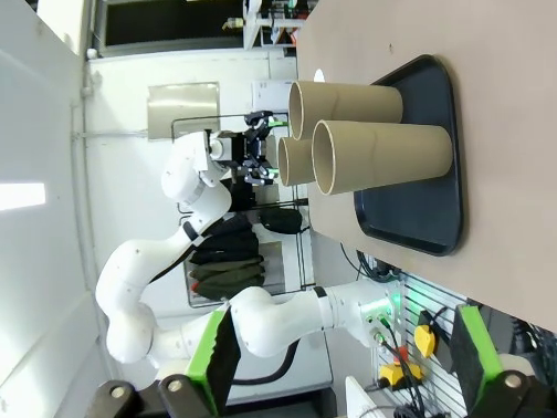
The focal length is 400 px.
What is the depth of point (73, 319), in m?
2.812
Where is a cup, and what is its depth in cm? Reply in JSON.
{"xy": [357, 156], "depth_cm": 42.7}
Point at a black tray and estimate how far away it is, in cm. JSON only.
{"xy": [418, 215], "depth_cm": 57.6}
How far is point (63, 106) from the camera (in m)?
3.043
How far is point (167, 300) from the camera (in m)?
3.930
